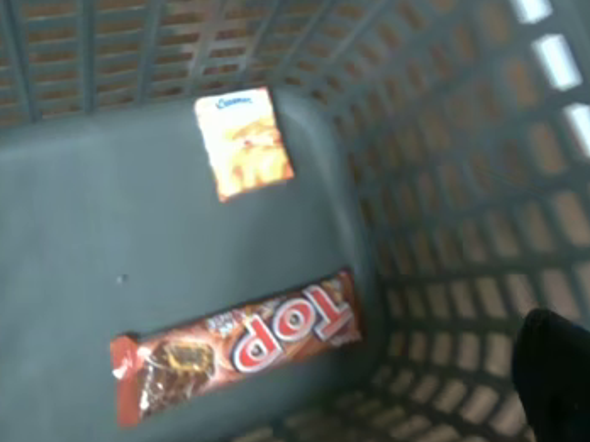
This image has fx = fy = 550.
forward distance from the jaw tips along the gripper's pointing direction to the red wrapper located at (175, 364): 18 centimetres
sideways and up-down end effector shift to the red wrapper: 5 centimetres left, 21 centimetres down
